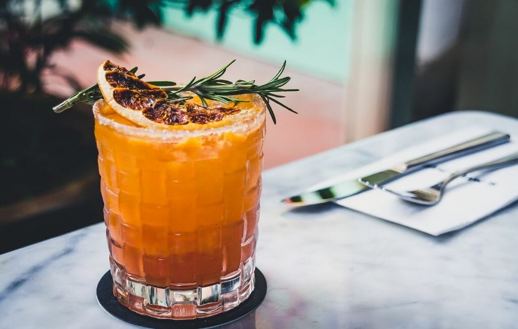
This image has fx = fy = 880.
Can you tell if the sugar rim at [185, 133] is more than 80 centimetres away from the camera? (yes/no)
no
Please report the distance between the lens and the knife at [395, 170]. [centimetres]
59.4 centimetres.
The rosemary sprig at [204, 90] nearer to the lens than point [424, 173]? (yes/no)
yes
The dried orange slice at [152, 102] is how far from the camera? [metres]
It's 0.437 metres away.
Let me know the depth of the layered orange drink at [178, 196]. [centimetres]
Roughly 43.0 centimetres from the viewpoint.
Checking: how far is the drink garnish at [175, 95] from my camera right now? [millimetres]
463 millimetres from the camera.
